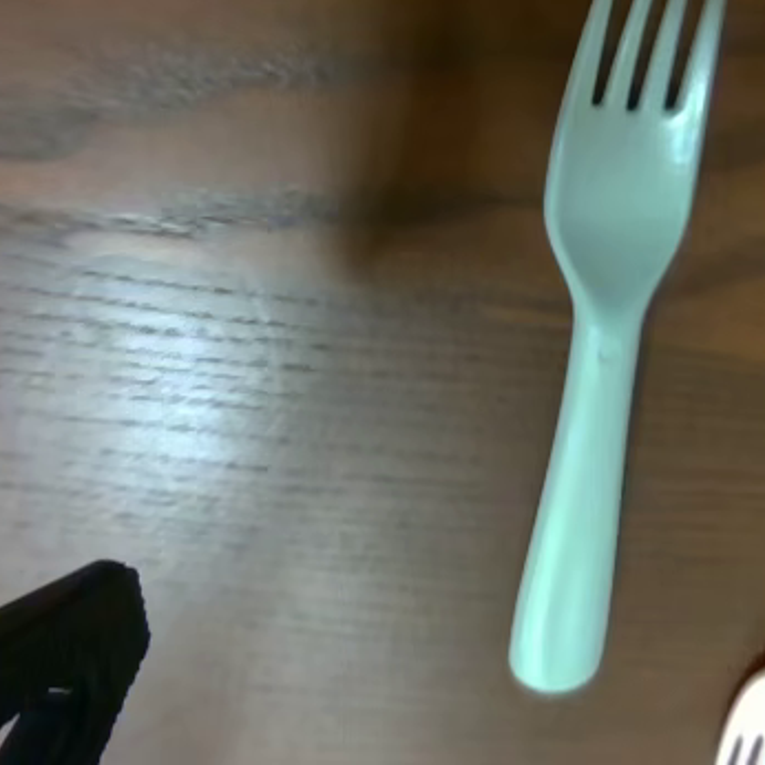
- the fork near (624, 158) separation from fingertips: 8.1 centimetres
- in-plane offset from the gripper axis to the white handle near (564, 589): 2.1 centimetres right, 4.3 centimetres down
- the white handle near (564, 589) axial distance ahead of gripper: 5.5 centimetres
